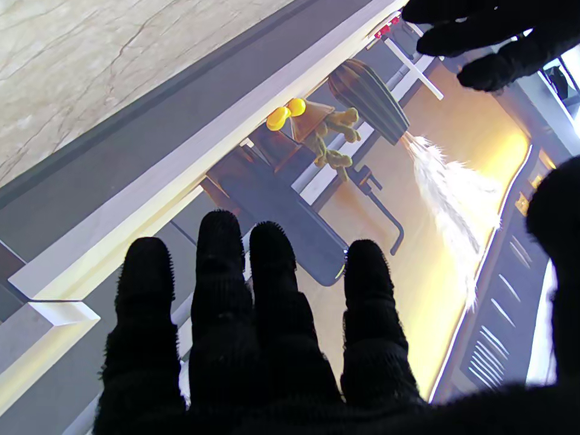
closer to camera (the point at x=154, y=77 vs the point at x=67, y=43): The point at x=67, y=43.
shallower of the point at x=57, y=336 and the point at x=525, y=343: The point at x=57, y=336.
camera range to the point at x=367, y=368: 104 mm.
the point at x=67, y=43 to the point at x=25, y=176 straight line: 211 mm.
